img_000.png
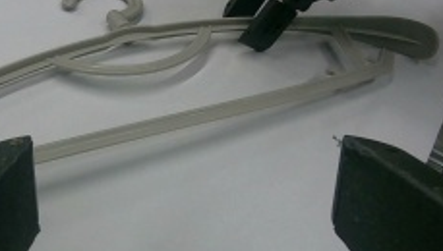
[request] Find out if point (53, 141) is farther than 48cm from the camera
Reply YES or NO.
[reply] NO
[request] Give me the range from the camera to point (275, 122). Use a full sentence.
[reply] Point (275, 122) lies at roughly 28.6cm from the camera.
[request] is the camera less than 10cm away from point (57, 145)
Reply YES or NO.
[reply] NO
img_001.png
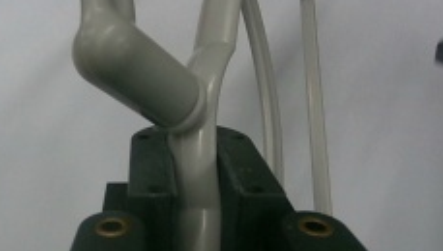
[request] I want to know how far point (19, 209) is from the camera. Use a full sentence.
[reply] The estimated depth of point (19, 209) from the camera is 21.9cm.
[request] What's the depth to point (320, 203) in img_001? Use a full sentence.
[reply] The range from the camera to point (320, 203) in img_001 is 26.0cm.
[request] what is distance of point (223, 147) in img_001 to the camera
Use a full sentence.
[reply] Seen from the camera, point (223, 147) in img_001 lies at a depth of 9.9cm.
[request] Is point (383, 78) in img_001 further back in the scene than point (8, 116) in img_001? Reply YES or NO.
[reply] YES
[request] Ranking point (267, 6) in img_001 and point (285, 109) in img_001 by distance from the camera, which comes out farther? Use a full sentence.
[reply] Comparing point (285, 109) in img_001 and point (267, 6) in img_001, the more distant object is point (267, 6) in img_001.
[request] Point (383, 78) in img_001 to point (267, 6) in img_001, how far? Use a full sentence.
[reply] distance from point (383, 78) in img_001 to point (267, 6) in img_001 is roughly 10.6cm
